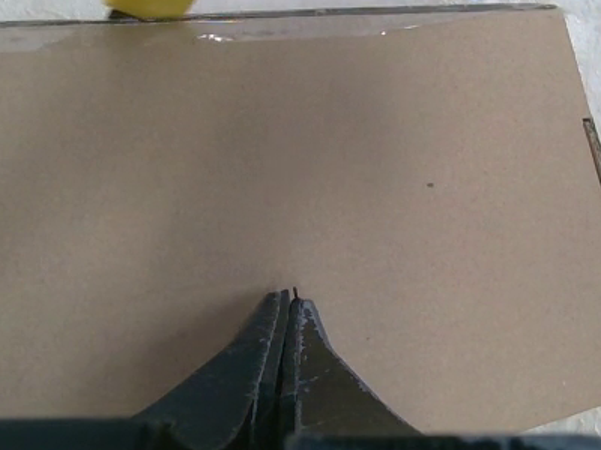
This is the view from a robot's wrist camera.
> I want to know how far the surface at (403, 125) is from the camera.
Roughly 6.8 in.
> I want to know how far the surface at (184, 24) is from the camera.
Roughly 6.3 in.
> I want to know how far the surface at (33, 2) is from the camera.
Roughly 7.2 in.
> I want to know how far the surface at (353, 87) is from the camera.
Roughly 6.7 in.
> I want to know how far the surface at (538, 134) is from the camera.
Roughly 7.3 in.
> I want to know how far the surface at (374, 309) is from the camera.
Roughly 6.3 in.
